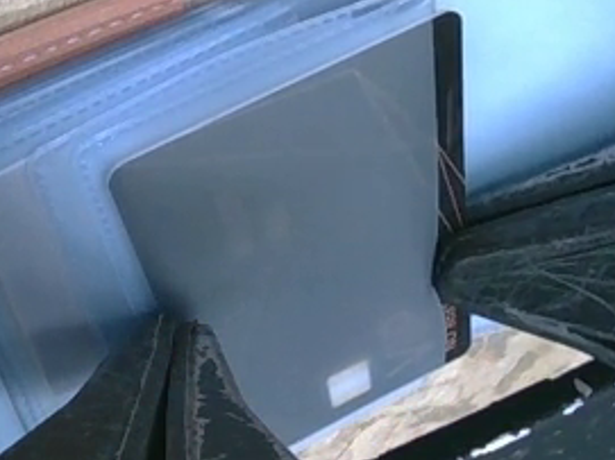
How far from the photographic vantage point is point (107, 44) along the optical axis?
0.124 meters

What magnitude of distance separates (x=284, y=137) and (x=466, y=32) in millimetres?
31

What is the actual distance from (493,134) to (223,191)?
47 mm

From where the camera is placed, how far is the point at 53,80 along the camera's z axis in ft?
0.395

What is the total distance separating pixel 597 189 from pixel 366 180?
38 millimetres

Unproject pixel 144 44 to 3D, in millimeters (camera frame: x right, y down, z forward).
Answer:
(-21, -24, 125)

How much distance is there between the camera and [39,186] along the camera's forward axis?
0.407ft

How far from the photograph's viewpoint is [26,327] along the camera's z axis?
0.447 ft

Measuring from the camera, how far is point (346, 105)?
0.140 meters

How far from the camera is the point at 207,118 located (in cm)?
13.0

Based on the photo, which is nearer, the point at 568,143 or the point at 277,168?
the point at 277,168

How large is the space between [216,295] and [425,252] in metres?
0.038

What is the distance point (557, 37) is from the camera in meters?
0.151

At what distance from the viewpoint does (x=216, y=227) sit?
5.61 inches

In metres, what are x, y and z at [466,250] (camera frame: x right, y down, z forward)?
(0.026, 0.003, 0.165)

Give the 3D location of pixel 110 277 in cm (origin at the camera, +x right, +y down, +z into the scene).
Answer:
(-2.8, 0.7, 13.8)

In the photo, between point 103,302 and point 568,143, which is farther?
point 568,143

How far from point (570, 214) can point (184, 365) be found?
0.072 meters

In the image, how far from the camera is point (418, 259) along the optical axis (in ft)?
0.553
